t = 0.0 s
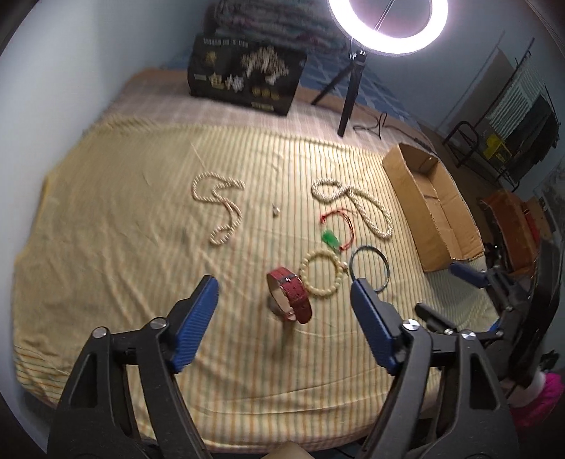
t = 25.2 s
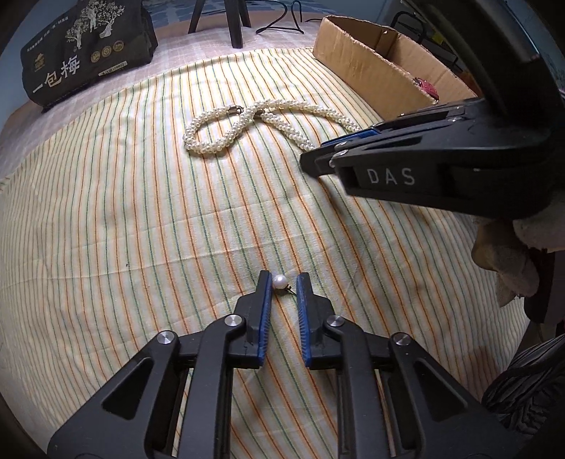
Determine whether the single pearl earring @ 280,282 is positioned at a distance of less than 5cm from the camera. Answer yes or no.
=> no
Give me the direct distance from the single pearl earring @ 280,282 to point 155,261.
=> roughly 7.6cm
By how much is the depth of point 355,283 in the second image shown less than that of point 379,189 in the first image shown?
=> 25.1cm
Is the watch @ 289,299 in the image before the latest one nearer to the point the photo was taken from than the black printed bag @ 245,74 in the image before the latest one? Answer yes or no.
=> yes
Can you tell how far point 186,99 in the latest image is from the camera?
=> roughly 16.4cm
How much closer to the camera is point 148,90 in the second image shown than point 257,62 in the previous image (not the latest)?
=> 17.0cm
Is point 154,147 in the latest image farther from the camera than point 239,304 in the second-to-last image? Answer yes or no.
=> no
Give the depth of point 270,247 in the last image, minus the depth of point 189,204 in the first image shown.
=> -13.6cm
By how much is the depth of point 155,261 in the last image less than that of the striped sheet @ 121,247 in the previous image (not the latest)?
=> 9.6cm
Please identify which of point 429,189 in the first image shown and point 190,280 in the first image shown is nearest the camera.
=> point 190,280 in the first image shown
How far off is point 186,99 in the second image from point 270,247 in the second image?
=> roughly 15.9cm
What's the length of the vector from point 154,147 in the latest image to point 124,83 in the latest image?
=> roughly 15.2cm
